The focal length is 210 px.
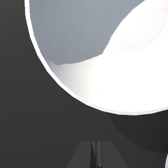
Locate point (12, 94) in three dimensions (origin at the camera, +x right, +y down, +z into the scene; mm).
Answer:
(-70, 11, 215)

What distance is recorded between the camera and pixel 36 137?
23.1 centimetres

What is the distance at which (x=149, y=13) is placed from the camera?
0.18m

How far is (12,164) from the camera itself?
0.24 m

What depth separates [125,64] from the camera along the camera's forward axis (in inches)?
7.57

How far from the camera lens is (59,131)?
0.745 ft

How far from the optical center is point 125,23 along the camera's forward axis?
0.18 metres

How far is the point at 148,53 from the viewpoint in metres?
0.19

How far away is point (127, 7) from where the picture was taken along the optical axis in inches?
7.03

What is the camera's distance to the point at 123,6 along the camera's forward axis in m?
0.18
